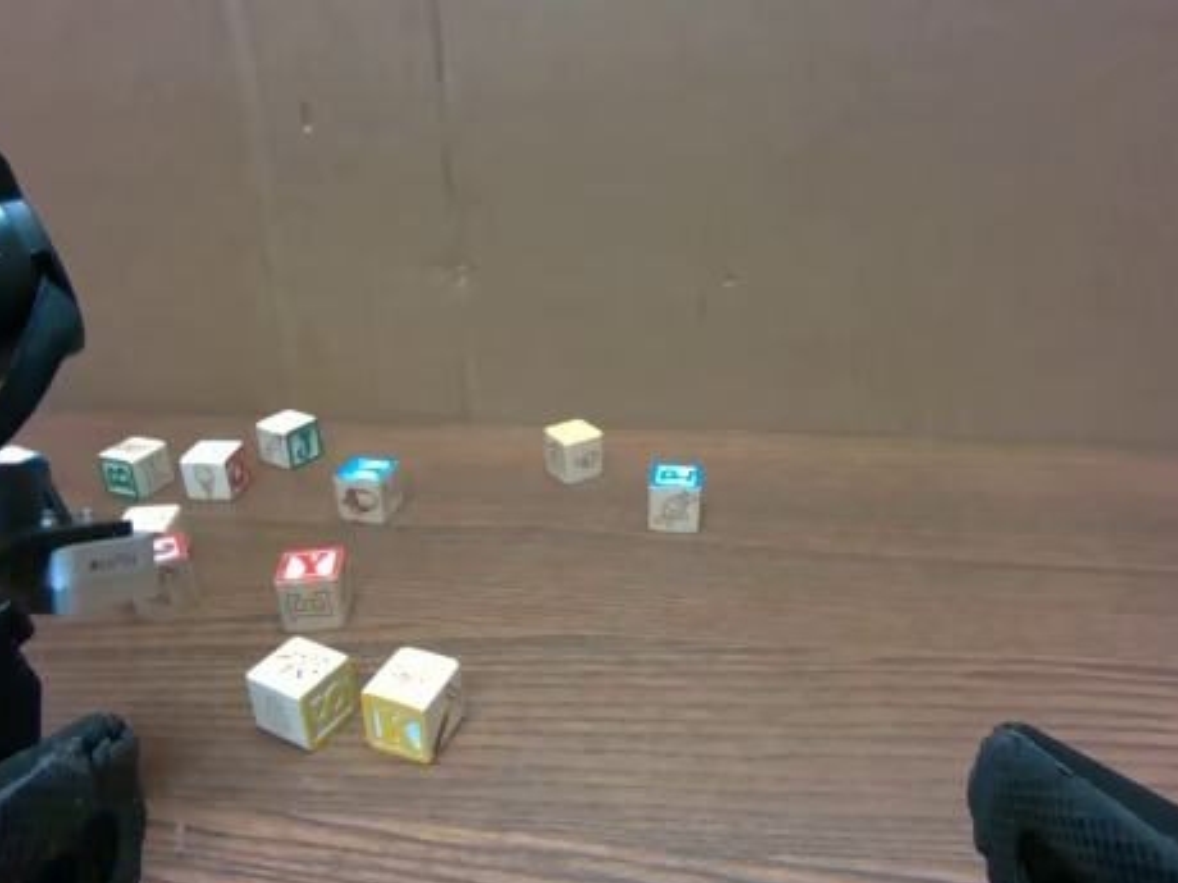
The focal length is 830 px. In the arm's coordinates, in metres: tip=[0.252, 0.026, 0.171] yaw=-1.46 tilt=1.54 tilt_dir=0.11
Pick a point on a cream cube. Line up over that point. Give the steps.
Cream cube: pixel (303, 682)
Where the gripper would land: below the image
Offset right in the image ≈ -0.115 m
Offset up in the image ≈ 0.189 m
Image right, in the arm's axes = (cos(yaw), sin(yaw)) = (cos(-1.46), sin(-1.46)) = (0.111, -0.994)
Image up, in the arm's axes = (-sin(yaw), cos(yaw)) = (0.994, 0.111)
Move = offset right × image right + offset up × image up = -0.115 × (0.111, -0.994) + 0.189 × (0.994, 0.111) = (0.175, 0.135) m
Target = tip + move = (0.252, 0.026) + (0.175, 0.135) = (0.427, 0.161) m
Length of the move = √(0.175² + 0.135²) = 0.221 m
Lined up before the move (within 0.02 m)? 0.221 ≥ 0.02, so no
